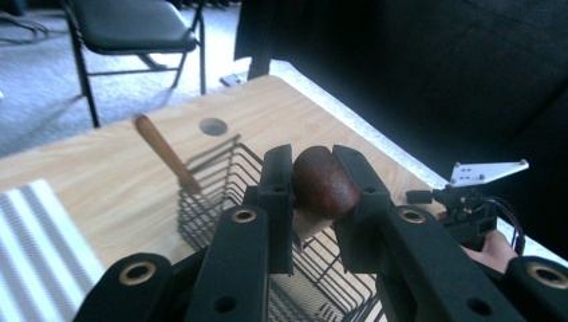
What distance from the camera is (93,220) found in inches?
13.65

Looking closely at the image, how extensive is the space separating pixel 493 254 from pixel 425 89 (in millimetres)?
1051

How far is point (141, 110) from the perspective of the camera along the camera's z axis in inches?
53.94

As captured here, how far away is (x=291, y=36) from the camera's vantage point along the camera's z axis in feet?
5.276

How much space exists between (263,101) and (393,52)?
0.936 metres

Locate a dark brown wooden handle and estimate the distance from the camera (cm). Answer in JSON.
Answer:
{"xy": [323, 183], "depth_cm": 8.0}

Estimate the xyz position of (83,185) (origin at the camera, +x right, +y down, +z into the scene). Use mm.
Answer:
(-260, 32, 374)

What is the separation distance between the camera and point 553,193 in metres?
1.083

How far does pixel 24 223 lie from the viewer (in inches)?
12.77

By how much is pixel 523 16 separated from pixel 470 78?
9.39 inches

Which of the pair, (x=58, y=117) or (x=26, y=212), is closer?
(x=26, y=212)

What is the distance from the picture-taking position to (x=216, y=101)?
0.572 metres

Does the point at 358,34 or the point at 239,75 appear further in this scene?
the point at 239,75

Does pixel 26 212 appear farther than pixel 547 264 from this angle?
Yes

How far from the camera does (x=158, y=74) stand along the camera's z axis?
159.7 cm

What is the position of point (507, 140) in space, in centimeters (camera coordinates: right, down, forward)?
(86.8, -8.2, 112.3)

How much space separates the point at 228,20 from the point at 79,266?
2.380 metres

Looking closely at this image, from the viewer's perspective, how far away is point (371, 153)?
0.587m
